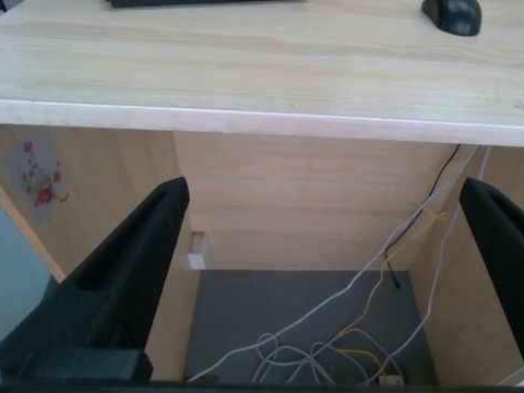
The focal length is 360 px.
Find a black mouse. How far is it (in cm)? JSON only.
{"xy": [457, 16], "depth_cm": 39.1}
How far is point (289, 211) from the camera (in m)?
1.030
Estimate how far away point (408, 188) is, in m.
0.984
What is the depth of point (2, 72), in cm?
26.5
